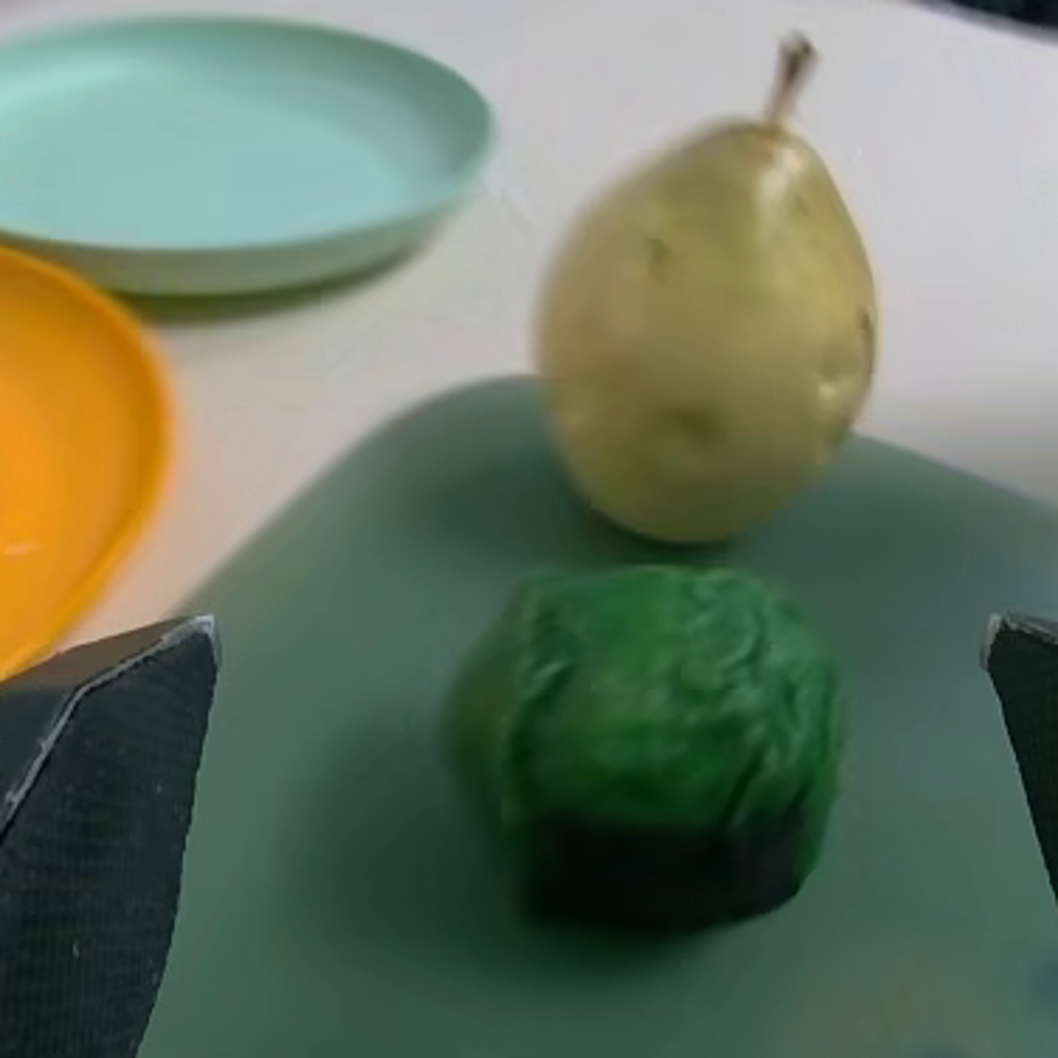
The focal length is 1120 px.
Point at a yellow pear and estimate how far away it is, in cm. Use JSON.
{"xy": [710, 294], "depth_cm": 20.2}
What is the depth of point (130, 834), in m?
0.079
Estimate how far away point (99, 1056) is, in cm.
7.2
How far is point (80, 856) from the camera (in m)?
0.071
